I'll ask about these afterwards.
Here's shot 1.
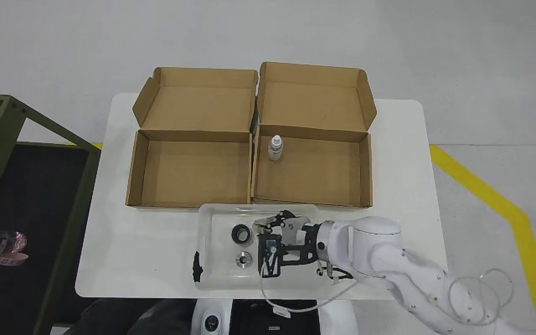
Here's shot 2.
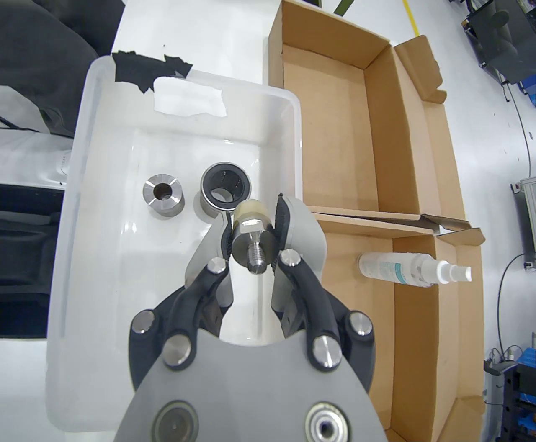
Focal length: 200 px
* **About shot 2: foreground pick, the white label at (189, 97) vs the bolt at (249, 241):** the bolt
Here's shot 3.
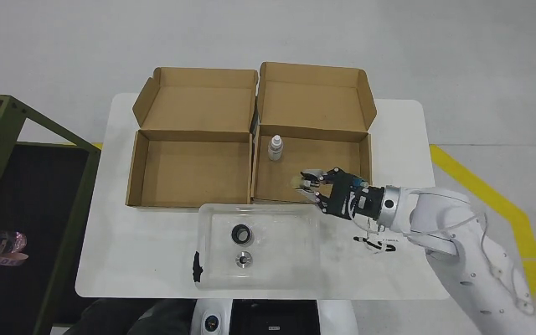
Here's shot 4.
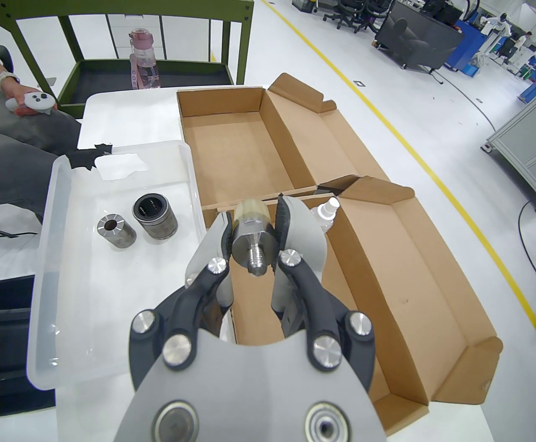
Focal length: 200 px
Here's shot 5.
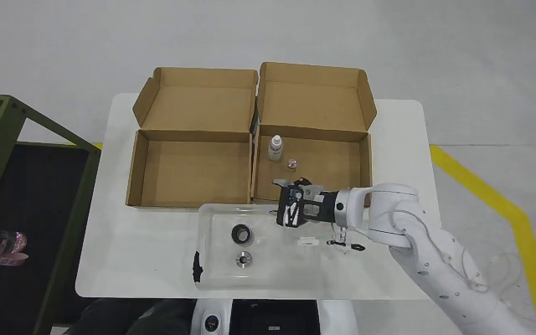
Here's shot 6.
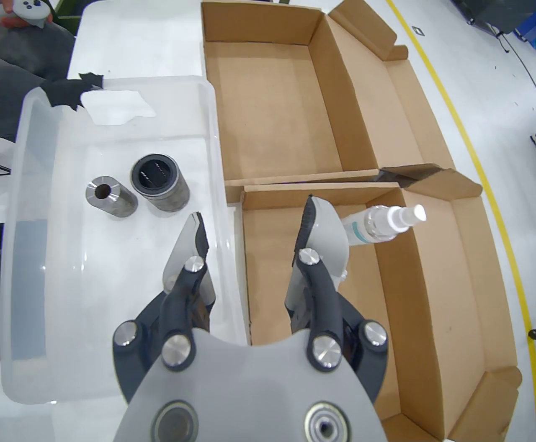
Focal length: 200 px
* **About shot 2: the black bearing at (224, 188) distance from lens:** 9.4 inches
